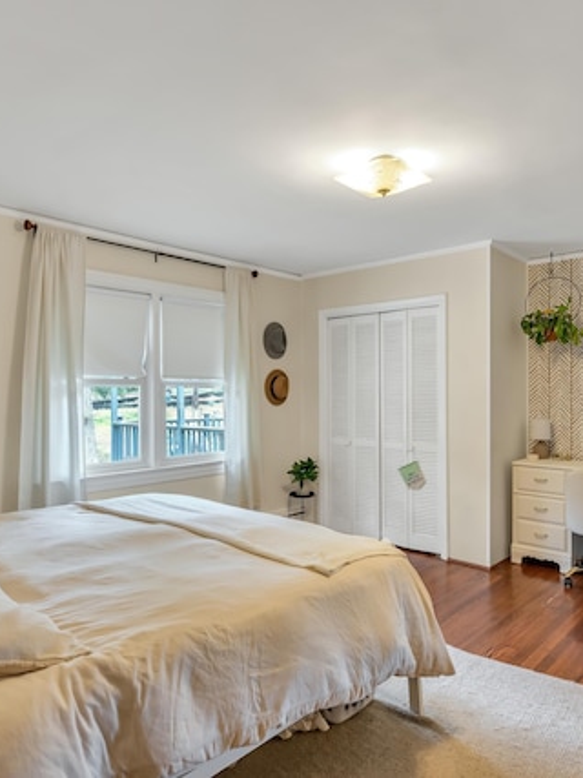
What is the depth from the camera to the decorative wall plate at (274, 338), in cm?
503.9
